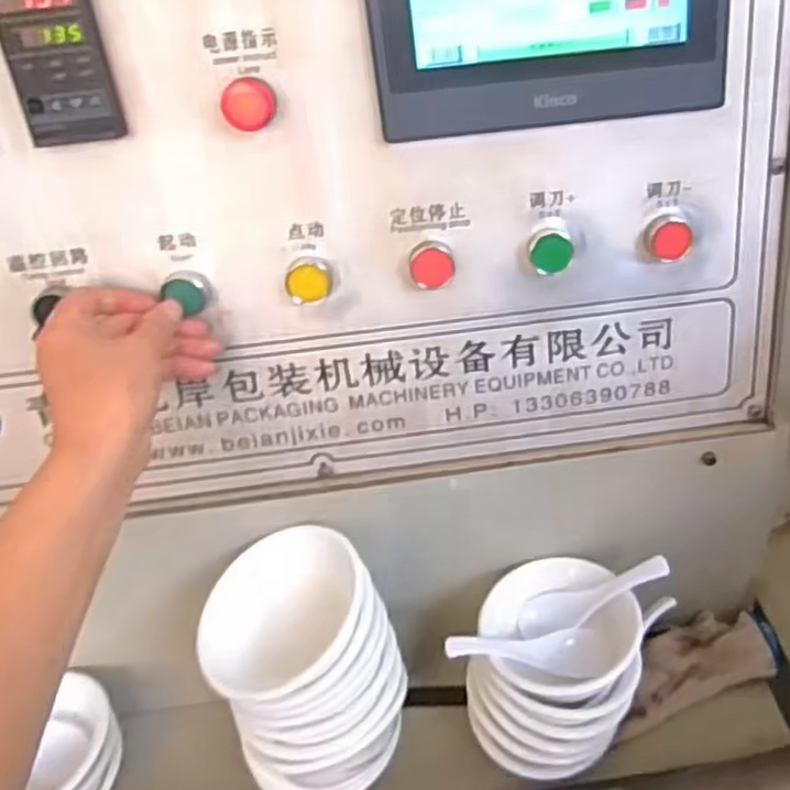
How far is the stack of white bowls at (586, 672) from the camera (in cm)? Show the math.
Edge pixels: (554, 557), (554, 781)
True size ≈ 16.8 cm
Size in pixels = 781 − 557 = 224 px
Focal length ≈ 760 px
Depth = focal length × true size / size in pixels = 760 × 16.8 / 224 = 57.0 cm
